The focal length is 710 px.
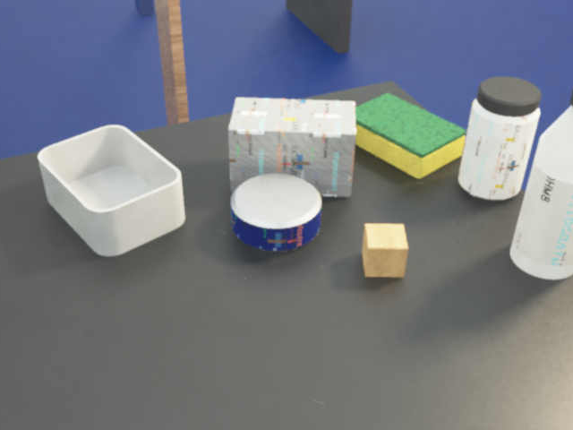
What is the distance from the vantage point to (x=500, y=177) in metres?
0.702

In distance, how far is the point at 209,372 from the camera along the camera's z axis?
544 mm

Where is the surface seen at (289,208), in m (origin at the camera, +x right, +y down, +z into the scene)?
(0.003, -0.006, 0.653)

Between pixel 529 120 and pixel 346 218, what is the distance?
0.627 feet

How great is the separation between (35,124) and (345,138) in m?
2.200

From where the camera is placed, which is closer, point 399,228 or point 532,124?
point 399,228

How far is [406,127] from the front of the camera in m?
0.776

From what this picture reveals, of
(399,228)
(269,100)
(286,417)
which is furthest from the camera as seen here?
(269,100)

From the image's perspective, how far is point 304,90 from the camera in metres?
2.863

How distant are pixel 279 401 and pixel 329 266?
0.512 ft

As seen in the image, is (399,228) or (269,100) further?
(269,100)

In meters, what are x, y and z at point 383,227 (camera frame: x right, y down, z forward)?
(0.086, 0.011, 0.633)

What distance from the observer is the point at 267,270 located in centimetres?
63.8

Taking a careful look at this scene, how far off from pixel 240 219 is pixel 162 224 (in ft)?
0.256

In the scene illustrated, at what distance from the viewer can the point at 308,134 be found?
685mm

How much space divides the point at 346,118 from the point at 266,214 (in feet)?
0.445

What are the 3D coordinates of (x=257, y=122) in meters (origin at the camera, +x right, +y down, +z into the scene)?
(-0.029, -0.091, 0.698)

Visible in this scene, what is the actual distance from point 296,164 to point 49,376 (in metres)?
0.308

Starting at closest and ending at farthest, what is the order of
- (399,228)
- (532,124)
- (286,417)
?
1. (286,417)
2. (399,228)
3. (532,124)

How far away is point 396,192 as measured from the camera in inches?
28.97

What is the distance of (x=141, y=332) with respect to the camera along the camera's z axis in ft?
1.886

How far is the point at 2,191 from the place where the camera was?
72.9 centimetres

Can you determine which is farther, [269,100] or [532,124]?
[269,100]
